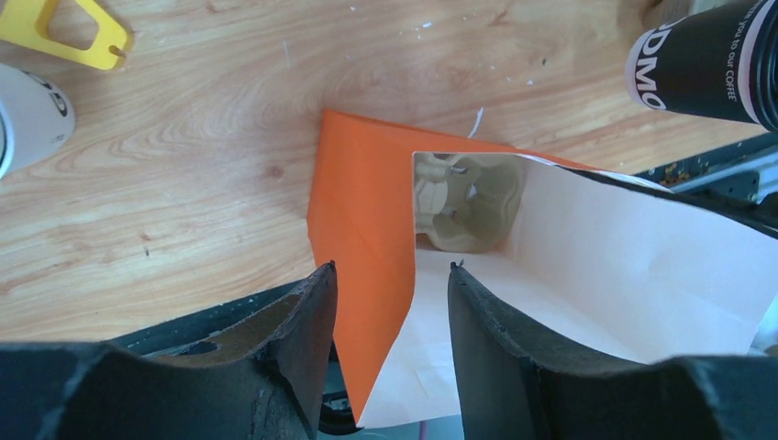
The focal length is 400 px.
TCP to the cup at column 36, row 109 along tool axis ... 14 centimeters
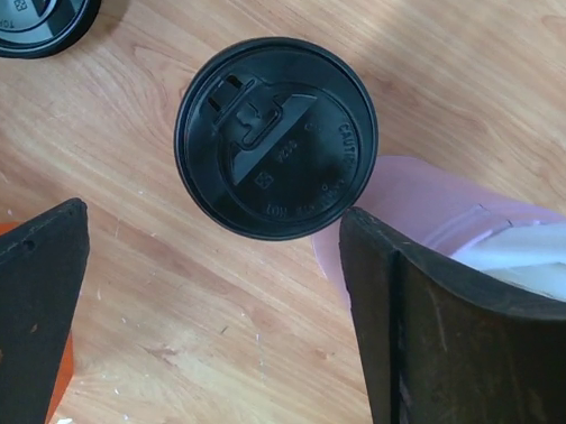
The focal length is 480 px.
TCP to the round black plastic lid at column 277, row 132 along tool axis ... 5 centimeters
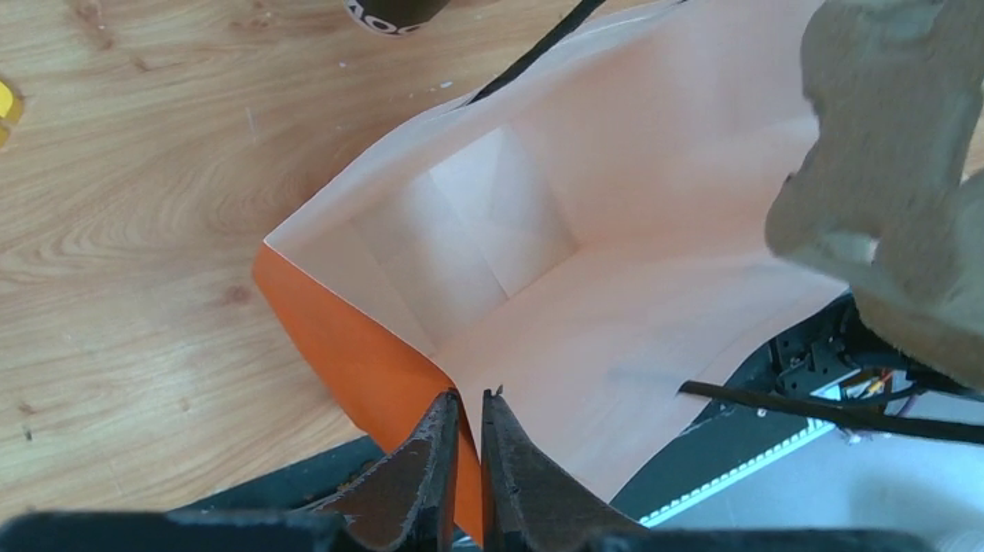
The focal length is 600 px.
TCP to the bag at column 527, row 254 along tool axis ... 21 centimeters
